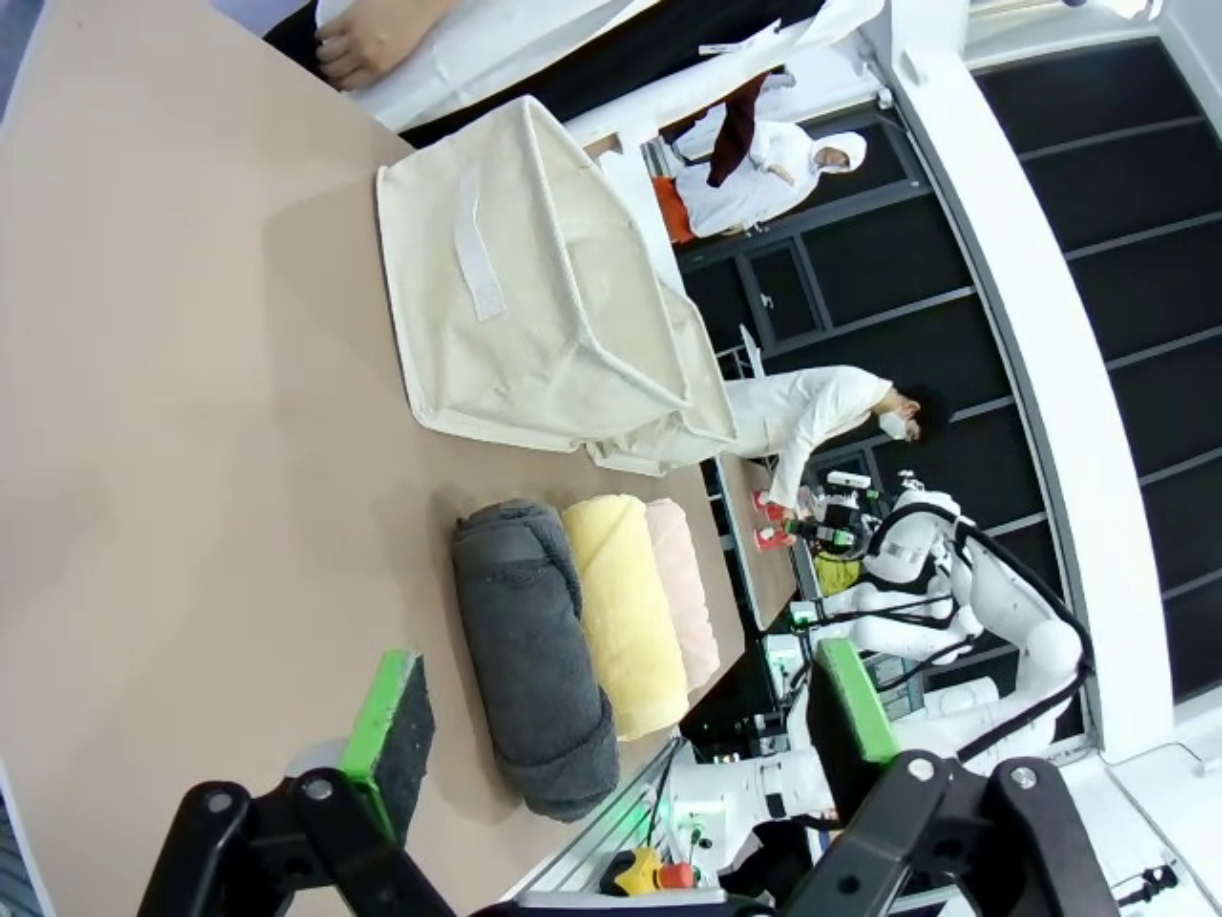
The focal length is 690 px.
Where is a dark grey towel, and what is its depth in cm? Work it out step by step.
Location: (535, 652)
Edge pixels: (477, 677), (588, 649)
Size in pixels = sqrt((588 - 477)**2 + (677 - 649)**2) = 114 px
Real size ~ 7.4 cm
Distance from the camera = focal length * real size / size in pixels = 690 * 7.4 / 114 = 44.8 cm
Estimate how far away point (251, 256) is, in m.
0.34
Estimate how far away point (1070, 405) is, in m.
3.54
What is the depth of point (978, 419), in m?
4.04
